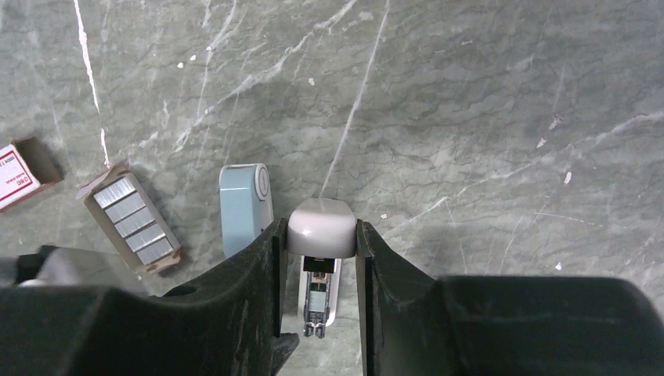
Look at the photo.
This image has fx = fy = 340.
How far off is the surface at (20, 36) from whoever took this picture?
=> 9.5 inches.
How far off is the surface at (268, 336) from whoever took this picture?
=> 4.1 inches.
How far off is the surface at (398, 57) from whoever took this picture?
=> 8.8 inches.
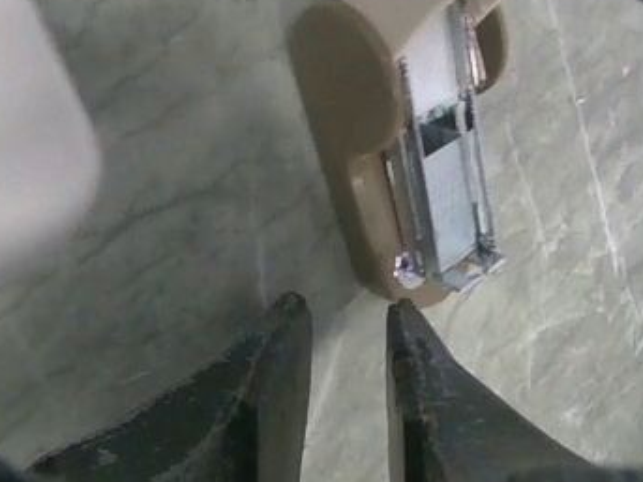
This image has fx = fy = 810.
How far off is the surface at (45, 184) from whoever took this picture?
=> 3.2 inches.
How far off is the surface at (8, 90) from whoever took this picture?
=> 3.0 inches.
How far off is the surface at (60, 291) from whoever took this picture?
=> 5.0 inches.
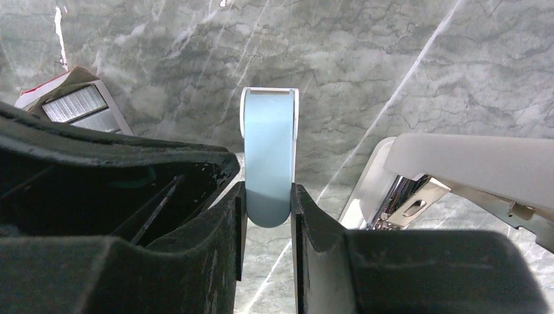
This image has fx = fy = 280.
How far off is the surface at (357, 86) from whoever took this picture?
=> 5.9 inches.
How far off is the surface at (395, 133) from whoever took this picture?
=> 6.2 inches.
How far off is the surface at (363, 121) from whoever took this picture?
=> 6.1 inches.
